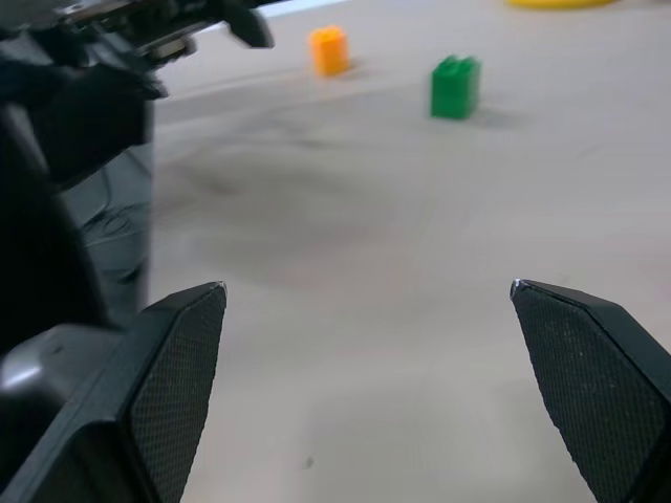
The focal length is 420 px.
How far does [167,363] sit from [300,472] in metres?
0.07

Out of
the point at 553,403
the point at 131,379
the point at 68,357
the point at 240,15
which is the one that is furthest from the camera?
the point at 68,357

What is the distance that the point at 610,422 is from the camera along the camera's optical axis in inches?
2.66

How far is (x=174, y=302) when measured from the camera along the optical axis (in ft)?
0.25

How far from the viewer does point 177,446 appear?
68 mm

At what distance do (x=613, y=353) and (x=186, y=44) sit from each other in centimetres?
32.8

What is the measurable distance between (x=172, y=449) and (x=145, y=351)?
1.7cm

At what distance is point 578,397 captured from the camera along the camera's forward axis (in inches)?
3.01

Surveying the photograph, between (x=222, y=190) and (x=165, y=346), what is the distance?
9.49 inches

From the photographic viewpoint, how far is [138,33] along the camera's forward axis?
10.69 inches

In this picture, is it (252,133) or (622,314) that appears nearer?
(622,314)

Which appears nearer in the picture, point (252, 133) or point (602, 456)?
point (602, 456)

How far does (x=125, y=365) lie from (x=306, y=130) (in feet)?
1.01

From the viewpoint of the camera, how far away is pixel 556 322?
84 millimetres

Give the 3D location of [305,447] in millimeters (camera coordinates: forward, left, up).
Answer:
(128, 8, -62)

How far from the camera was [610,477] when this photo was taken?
6.7 cm

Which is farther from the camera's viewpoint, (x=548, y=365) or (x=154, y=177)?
(x=154, y=177)

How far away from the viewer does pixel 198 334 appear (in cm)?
8.1

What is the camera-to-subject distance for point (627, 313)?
0.242ft

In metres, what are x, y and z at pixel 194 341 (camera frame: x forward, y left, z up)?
(0.078, 0.026, -0.017)

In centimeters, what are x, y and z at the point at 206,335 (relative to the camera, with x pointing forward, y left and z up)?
(8.5, 2.6, -1.8)

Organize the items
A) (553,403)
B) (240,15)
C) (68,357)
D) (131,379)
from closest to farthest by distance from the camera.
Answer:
(131,379) < (553,403) < (240,15) < (68,357)
